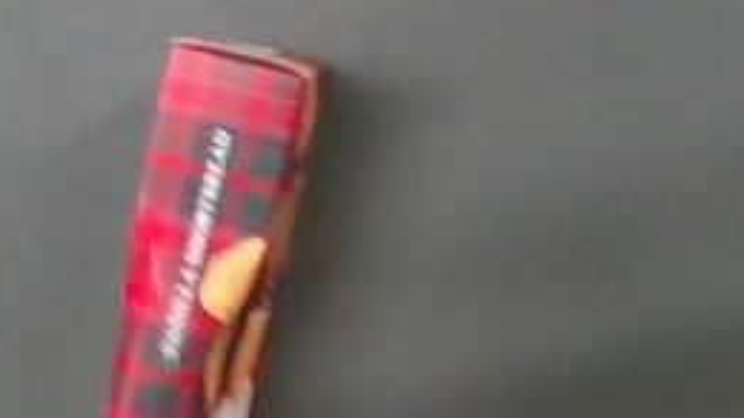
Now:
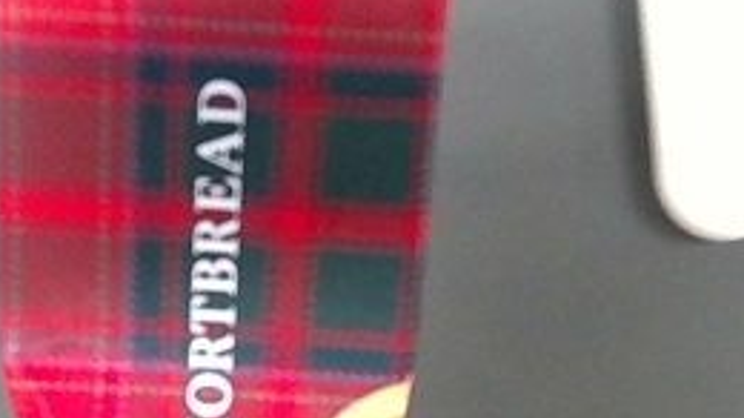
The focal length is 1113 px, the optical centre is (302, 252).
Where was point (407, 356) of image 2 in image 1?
moved
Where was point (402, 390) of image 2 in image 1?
moved
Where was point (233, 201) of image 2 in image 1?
moved
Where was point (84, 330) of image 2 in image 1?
moved
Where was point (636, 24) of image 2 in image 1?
out of view
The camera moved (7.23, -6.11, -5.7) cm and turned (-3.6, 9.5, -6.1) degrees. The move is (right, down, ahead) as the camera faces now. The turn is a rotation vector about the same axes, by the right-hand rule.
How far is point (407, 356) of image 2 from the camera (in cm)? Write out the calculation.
Match in image 1: it moved, so can't triangulate
Estimated depth ≈ 10.3 cm
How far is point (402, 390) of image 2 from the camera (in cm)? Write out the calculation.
Match in image 1: it moved, so can't triangulate
Estimated depth ≈ 10.4 cm
